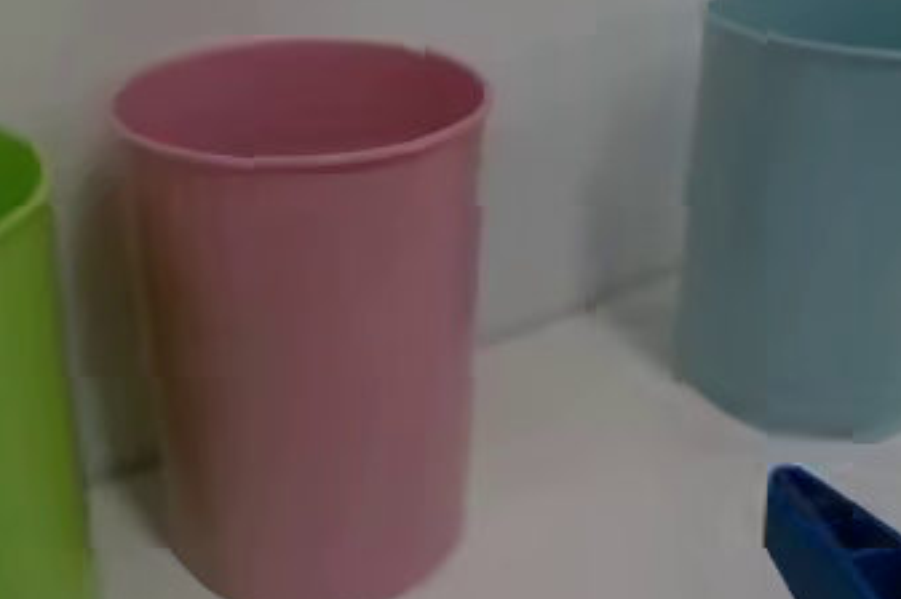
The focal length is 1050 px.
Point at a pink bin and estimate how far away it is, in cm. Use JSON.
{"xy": [308, 263], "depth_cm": 39.7}
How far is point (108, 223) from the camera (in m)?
0.52
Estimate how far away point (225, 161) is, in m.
0.38
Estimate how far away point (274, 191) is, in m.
0.38
